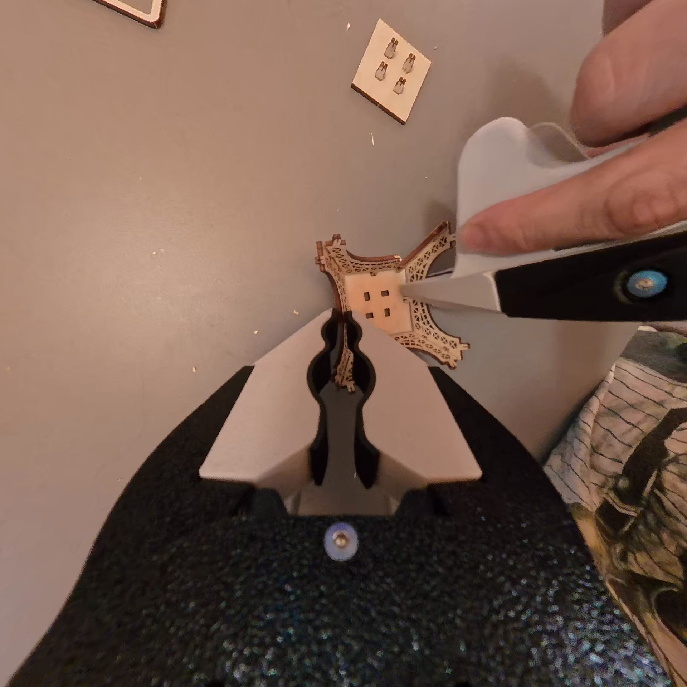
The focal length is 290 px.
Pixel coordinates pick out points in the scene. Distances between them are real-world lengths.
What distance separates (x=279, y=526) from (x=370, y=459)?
27 mm

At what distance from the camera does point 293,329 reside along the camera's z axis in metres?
0.156

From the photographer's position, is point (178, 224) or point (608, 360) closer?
point (178, 224)

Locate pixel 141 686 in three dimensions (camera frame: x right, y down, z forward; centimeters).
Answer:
(-2.5, 4.3, 3.6)

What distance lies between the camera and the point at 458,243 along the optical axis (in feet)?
0.370

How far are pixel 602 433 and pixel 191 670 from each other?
252 millimetres

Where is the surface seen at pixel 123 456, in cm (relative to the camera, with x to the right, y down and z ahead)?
(-11.1, 5.6, 14.5)

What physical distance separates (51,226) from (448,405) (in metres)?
0.173

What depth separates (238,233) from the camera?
0.464 feet

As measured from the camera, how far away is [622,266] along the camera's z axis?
62 millimetres

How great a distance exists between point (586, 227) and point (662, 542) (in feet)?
0.618

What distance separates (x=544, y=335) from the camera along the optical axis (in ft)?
0.651

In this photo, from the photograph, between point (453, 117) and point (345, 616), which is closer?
point (345, 616)

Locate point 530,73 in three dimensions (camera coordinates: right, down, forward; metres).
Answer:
(0.107, -0.154, 0.164)

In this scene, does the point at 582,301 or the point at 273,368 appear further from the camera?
the point at 273,368

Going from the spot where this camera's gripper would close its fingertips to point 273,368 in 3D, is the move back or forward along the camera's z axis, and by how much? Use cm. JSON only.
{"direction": "back", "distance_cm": 5.6}

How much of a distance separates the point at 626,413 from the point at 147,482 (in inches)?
10.54

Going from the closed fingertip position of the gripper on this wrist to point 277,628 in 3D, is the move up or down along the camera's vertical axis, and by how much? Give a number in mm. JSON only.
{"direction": "down", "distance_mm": 55}

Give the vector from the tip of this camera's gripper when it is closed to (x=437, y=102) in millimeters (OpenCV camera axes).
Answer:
(50, -115, 2)

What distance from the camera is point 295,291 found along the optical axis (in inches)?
6.01

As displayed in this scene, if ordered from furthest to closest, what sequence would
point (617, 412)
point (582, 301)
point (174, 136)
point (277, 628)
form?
point (617, 412), point (174, 136), point (582, 301), point (277, 628)

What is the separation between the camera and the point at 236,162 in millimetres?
136

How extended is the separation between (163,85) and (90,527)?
21.1 centimetres

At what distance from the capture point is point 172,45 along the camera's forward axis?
122 millimetres

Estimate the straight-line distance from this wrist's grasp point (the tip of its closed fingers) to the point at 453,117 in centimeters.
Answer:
12.5

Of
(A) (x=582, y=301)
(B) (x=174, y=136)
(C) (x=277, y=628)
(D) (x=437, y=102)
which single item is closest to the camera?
(C) (x=277, y=628)

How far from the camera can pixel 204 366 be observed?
5.81 inches
